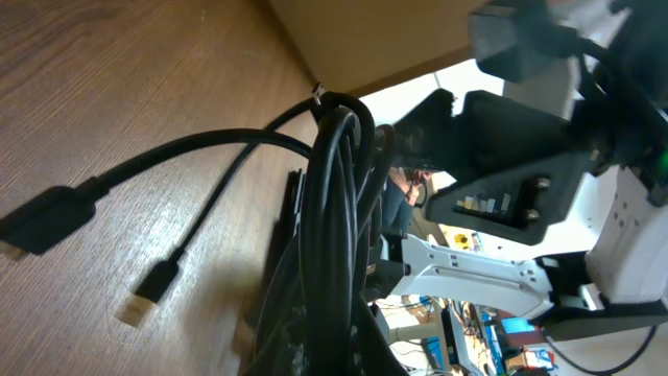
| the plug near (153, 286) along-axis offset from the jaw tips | 6 in |
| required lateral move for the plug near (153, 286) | left |
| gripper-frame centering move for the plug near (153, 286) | 6 in to the left; 5 in down |
